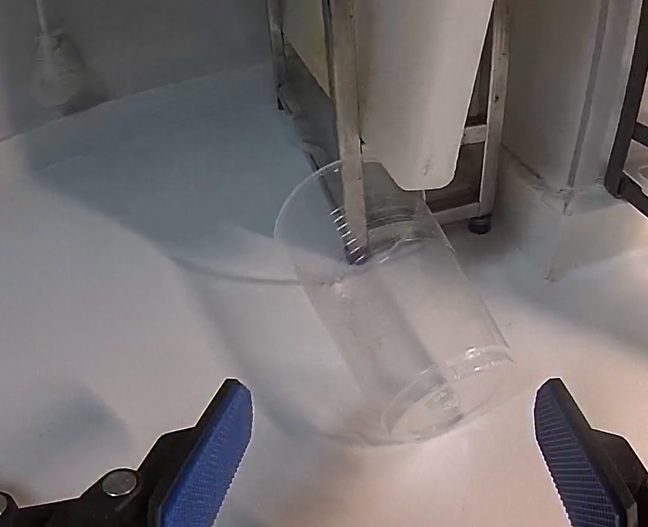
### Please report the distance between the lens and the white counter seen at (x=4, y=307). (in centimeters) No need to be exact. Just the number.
25

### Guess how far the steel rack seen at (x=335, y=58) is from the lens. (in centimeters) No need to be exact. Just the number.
17

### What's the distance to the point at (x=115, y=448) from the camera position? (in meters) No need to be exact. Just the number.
0.17

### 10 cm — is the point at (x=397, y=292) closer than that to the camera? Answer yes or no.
no

